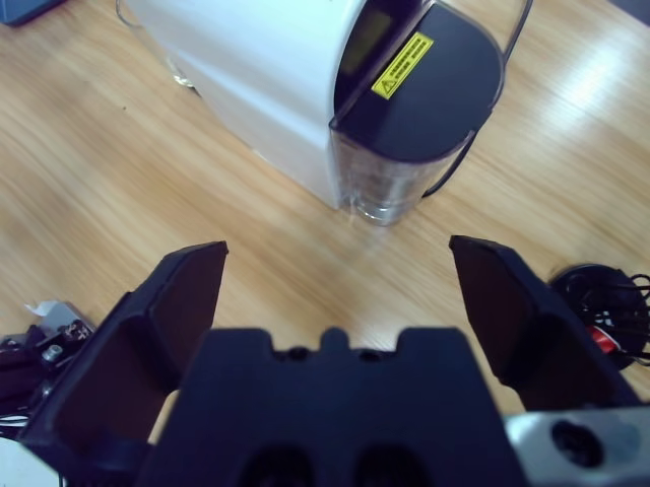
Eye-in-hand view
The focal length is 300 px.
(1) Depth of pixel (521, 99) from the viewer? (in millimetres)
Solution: Approx. 343 millimeters
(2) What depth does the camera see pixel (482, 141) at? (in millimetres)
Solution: Approx. 340 millimeters
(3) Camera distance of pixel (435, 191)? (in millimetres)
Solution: Approx. 334 millimeters
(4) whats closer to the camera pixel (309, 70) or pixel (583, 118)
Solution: Pixel (309, 70)
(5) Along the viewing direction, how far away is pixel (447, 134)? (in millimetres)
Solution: Approx. 169 millimeters
